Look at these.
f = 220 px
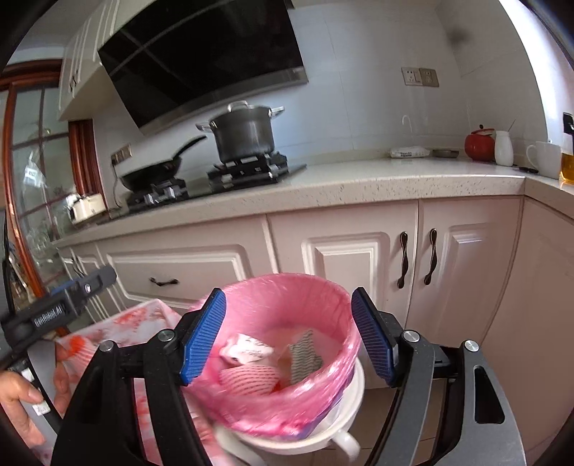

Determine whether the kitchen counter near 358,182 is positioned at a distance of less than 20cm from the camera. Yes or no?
No.
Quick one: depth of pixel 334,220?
About 40.9cm.
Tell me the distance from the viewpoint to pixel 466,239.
About 36.2cm.
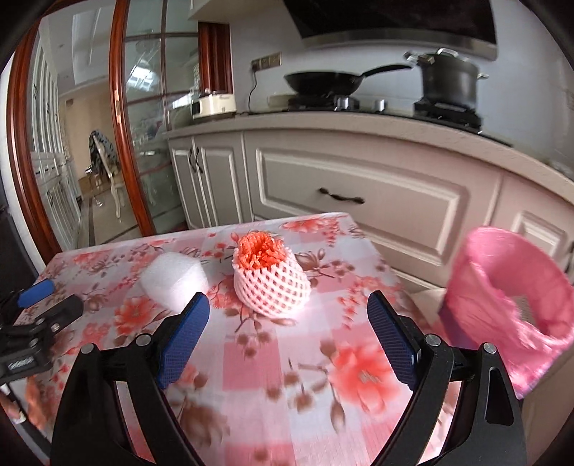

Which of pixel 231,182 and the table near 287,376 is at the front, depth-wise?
The table near 287,376.
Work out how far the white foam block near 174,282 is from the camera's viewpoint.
About 22.6cm.
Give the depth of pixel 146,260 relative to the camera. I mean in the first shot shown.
About 58.0cm.
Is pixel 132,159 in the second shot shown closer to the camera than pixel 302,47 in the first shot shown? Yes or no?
No.
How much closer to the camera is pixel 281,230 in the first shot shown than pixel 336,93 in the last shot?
21.6cm.
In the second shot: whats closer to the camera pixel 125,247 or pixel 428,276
Pixel 125,247.
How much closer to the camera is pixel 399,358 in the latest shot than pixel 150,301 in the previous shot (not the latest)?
39.8cm.
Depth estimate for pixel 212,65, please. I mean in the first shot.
About 66.9cm.
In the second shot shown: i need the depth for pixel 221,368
About 18.7cm.
